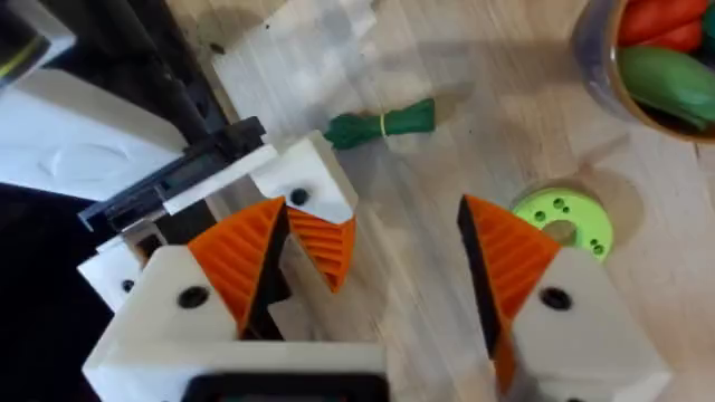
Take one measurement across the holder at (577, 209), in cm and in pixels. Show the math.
Physical size ≈ 8.1 cm
Edge pixels: (527, 195), (612, 238)
Size in pixels = sqrt((612 - 527)^2 + (238 - 195)^2) = 95 px
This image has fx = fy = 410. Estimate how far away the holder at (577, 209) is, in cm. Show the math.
Distance = focal length * physical size / size in pixels = 410 * 8.1 / 95 = 35.0 cm
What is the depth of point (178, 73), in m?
0.37
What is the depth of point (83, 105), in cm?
16.2
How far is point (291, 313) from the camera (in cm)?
46.7
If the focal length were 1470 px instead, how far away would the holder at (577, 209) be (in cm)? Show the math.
Distance = focal length * physical size / size in pixels = 1470 * 8.1 / 95 = 125.3 cm
